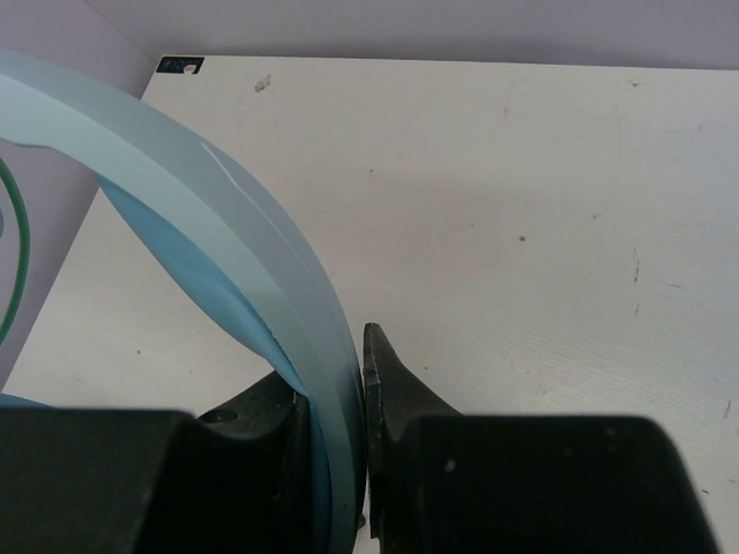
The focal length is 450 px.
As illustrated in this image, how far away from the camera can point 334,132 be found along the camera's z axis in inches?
24.28

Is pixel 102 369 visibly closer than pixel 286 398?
No

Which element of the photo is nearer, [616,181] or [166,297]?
[616,181]

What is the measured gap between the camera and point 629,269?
0.429m

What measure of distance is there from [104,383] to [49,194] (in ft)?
1.133

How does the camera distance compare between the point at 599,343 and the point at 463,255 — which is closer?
the point at 599,343

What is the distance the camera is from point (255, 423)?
0.235 feet

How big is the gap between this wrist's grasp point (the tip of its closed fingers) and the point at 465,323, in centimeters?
34.3

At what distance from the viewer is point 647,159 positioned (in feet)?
1.483

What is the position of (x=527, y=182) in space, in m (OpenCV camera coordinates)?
(0.172, -0.110, 0.492)

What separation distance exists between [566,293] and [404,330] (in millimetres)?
169

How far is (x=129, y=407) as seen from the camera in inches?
24.14

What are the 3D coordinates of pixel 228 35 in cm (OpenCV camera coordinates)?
(-22.4, -39.3, 70.7)

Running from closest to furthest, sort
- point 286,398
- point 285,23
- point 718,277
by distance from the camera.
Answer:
1. point 286,398
2. point 718,277
3. point 285,23

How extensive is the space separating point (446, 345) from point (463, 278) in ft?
0.245

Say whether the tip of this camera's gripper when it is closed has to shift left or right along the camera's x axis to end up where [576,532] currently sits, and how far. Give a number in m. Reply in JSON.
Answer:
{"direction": "right", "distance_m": 0.020}

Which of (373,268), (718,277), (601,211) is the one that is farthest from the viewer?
(373,268)

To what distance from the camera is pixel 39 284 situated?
764mm

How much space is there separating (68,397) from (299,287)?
0.738 metres

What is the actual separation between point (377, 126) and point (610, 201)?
298 millimetres

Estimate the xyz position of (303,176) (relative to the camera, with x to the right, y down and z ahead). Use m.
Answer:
(-0.091, -0.147, 0.615)

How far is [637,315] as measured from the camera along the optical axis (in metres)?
0.415

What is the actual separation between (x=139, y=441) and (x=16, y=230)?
0.885 m

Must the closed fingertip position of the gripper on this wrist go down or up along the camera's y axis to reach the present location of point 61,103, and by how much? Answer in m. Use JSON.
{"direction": "up", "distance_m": 0.045}

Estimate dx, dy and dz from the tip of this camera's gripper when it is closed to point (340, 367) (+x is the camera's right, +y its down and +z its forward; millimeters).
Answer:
(0, 1, -53)

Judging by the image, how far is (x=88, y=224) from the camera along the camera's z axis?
0.763 m

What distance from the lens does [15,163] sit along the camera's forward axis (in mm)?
694
